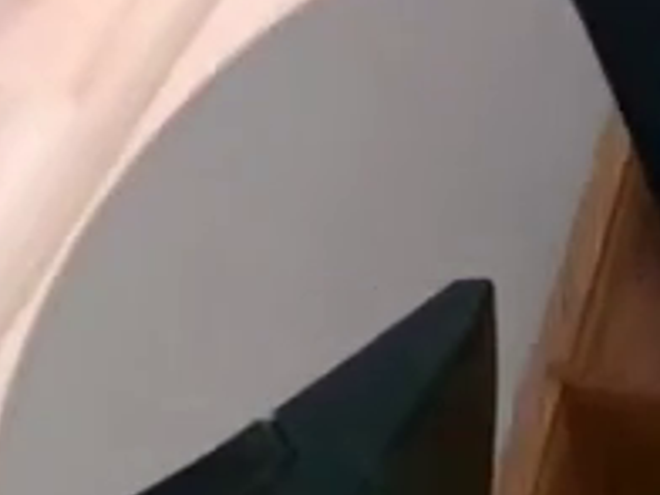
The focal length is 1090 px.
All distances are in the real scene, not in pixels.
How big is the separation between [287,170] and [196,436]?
8.1cm

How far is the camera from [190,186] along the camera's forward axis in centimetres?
32.6

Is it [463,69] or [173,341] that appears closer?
[173,341]

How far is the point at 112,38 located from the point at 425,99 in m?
0.11

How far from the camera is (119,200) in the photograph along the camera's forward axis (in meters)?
0.33

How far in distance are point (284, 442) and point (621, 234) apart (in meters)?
0.18

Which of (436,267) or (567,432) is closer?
(567,432)

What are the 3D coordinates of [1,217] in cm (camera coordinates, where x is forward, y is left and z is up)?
(33.6, 8.8, 1.0)

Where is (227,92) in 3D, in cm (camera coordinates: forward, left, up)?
(34.4, 2.9, 4.7)

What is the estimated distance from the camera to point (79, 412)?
291mm

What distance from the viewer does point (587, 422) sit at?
21.4cm

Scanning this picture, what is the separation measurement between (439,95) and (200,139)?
0.07 meters

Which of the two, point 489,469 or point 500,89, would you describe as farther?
point 500,89

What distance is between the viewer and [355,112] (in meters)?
0.33

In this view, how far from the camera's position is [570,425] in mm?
214

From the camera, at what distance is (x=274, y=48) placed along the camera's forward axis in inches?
13.82

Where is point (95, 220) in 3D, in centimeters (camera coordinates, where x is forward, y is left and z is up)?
(32.6, 6.2, 0.8)

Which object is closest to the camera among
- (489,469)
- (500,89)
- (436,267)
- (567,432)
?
(489,469)

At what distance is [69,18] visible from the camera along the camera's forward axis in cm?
38.1

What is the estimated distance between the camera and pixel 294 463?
0.07m

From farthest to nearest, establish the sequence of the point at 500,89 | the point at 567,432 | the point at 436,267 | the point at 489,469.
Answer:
the point at 500,89, the point at 436,267, the point at 567,432, the point at 489,469

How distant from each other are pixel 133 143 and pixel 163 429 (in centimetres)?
9.7

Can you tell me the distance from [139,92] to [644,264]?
17.0cm
